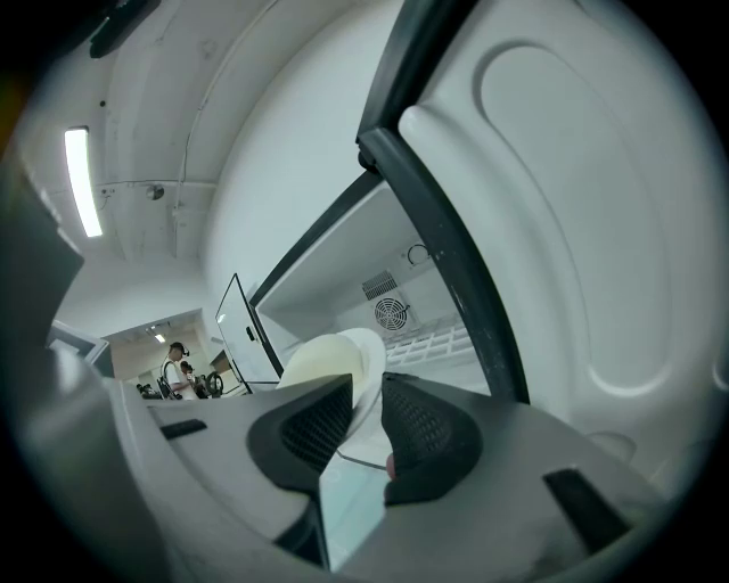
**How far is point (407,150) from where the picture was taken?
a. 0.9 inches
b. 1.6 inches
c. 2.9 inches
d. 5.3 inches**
c

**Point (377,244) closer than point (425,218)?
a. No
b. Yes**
a

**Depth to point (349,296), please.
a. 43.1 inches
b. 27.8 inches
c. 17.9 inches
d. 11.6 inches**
c

